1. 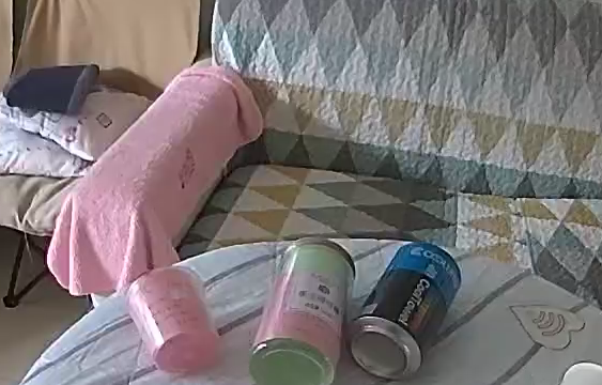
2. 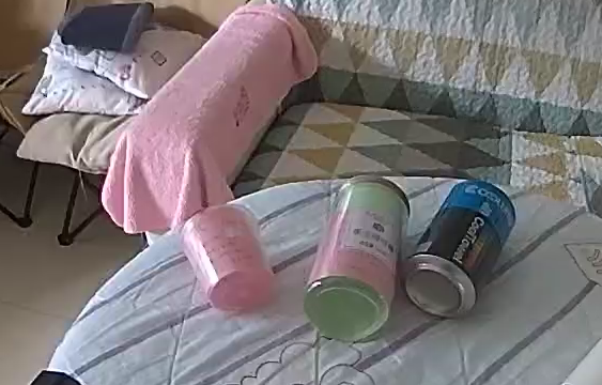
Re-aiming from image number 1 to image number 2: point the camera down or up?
Down
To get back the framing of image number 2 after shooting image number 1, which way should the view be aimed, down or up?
Down
